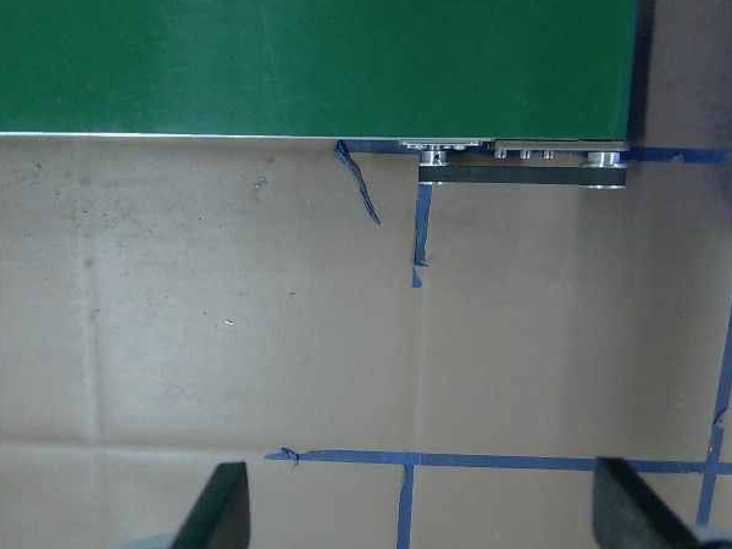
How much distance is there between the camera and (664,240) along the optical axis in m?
0.41

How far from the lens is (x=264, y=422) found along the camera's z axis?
44.8 cm

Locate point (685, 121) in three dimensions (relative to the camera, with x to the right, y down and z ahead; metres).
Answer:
(0.225, -0.108, 0.394)

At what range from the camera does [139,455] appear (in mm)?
456

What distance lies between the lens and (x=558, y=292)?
16.59 inches

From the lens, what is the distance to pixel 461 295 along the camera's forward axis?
16.69 inches

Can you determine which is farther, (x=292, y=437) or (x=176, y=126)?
(x=292, y=437)

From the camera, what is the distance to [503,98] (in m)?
0.33

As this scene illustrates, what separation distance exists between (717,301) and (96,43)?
455 millimetres

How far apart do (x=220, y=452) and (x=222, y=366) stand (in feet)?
0.24

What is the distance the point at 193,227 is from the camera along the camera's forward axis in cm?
41.8

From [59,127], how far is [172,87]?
7.2 centimetres

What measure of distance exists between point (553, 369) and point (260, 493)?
25.2 centimetres

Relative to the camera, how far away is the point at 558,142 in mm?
327

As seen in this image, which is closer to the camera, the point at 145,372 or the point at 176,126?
the point at 176,126

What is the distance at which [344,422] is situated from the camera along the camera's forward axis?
0.45 metres

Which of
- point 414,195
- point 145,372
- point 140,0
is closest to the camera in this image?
point 140,0

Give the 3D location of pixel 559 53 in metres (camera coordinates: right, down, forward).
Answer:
(0.111, -0.127, 0.321)

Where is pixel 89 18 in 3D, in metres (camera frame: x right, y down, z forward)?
(-0.158, -0.146, 0.324)

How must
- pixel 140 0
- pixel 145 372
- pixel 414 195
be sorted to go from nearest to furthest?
pixel 140 0 → pixel 414 195 → pixel 145 372

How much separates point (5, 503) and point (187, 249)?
26.7 cm

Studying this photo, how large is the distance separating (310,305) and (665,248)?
0.872ft

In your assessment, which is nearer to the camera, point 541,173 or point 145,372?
point 541,173
